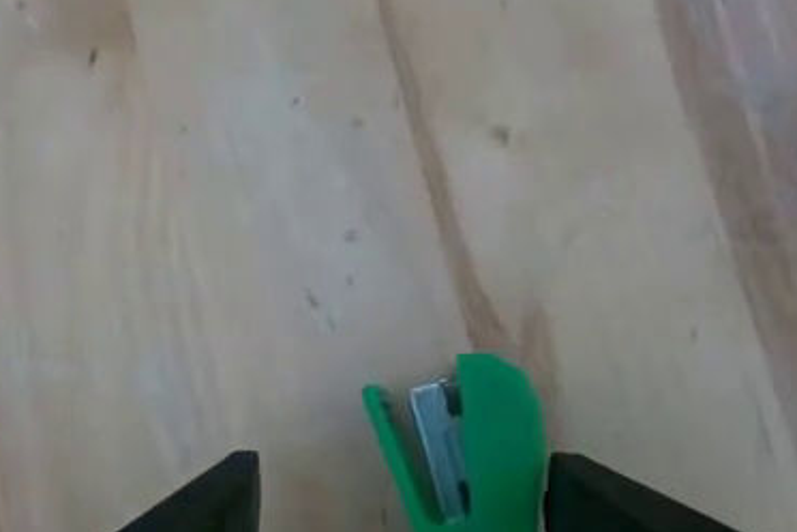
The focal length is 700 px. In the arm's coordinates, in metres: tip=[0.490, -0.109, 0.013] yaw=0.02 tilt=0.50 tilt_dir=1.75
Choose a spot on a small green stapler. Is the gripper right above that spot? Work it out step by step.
Small green stapler: pixel (468, 481)
Spot straight below the gripper: (397, 473)
Offset right in the image ≈ 0.011 m
Offset up in the image ≈ -0.001 m
Image right, in the arm's axes = (cos(yaw), sin(yaw)) = (cos(0.02), sin(0.02)) = (1.000, 0.020)
Image up, in the arm's axes = (-sin(yaw), cos(yaw)) = (-0.020, 1.000)
Move = offset right * image right + offset up * image up = 0.011 * (1.000, 0.020) + (-0.001) * (-0.020, 1.000) = (0.011, -0.001) m
Target = tip + move = (0.490, -0.109) + (0.011, -0.001) = (0.501, -0.110) m
Distance to move = sqrt(0.011^2 + (-0.001)^2) = 0.011 m
Lined up (within 0.02 m)? 0.011 < 0.02, so yes
